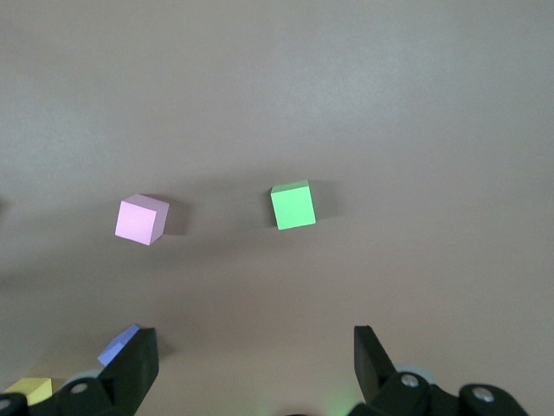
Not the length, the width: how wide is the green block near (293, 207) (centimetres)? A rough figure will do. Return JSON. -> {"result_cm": 6}
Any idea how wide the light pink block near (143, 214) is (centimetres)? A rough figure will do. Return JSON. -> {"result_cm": 7}
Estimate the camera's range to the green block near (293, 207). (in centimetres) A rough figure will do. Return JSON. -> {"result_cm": 52}
